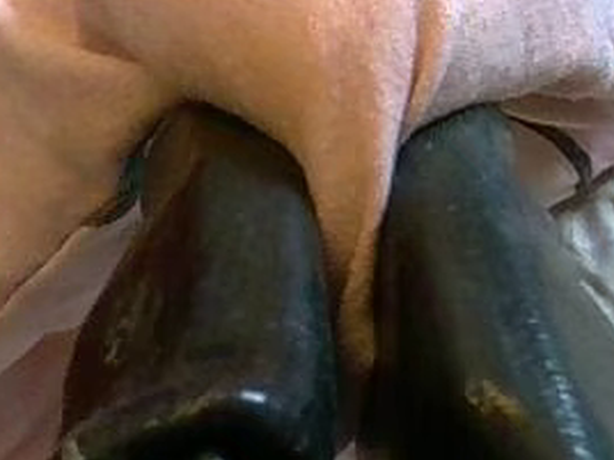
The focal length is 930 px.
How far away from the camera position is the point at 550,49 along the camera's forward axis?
0.269 feet

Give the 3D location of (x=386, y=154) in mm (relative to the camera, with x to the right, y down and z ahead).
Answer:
(5, -5, 63)

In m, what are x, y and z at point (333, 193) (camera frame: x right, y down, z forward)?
(0.002, -0.002, 0.063)

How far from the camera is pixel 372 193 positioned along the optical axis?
0.206 ft

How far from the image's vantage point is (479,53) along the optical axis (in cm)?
7.2

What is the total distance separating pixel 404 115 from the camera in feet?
0.219

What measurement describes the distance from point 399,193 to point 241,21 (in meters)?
0.018

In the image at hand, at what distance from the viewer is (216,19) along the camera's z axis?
0.235 feet

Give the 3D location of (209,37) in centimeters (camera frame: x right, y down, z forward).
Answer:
(-0.8, -1.5, 7.2)

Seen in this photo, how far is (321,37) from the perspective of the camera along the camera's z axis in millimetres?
65

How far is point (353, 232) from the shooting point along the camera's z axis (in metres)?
0.063

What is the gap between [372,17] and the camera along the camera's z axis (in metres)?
0.065

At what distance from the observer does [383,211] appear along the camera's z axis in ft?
0.208
